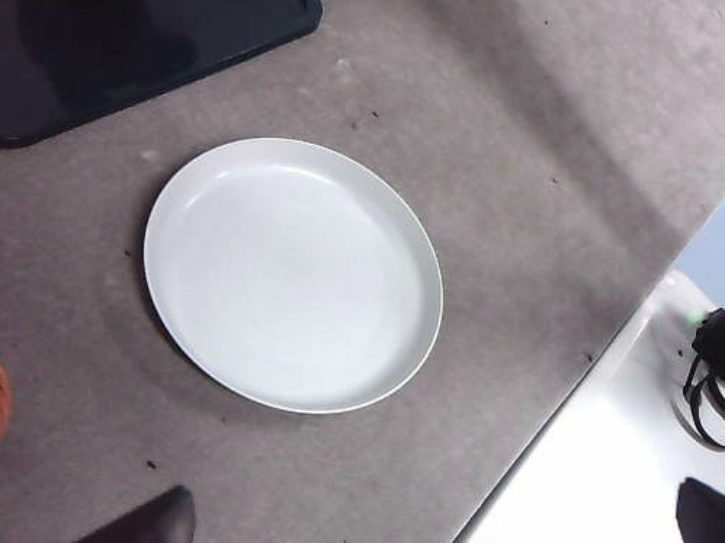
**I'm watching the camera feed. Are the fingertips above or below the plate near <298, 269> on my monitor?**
below

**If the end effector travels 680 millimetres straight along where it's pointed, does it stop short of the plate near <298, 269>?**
no

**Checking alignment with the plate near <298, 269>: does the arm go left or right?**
left

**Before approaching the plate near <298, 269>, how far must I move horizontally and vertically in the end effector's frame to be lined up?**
left: 91 millimetres and down: 34 millimetres

